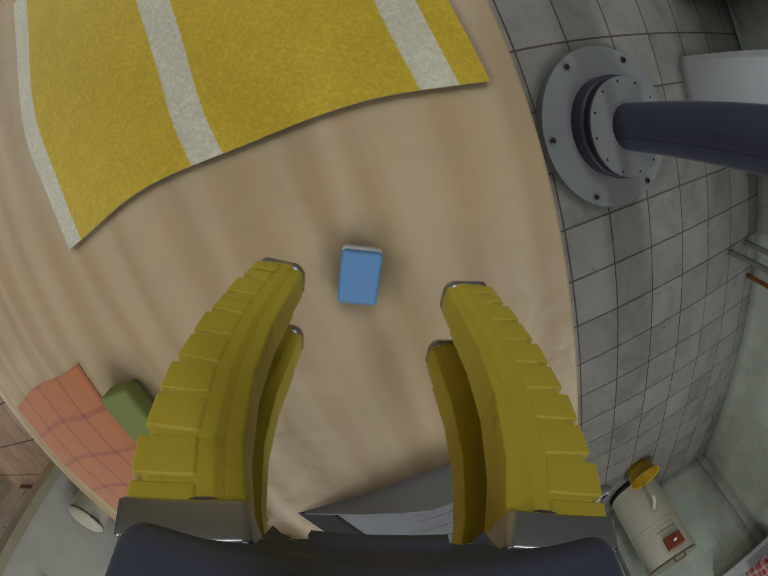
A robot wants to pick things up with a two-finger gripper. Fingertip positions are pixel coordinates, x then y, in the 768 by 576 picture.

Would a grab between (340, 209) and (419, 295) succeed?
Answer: No

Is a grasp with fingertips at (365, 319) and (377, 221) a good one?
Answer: Yes

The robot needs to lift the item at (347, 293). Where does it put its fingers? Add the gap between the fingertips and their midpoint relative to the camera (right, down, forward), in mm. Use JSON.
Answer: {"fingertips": [[323, 268], [396, 275]], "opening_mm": 48, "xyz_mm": [-16, -11, 233]}

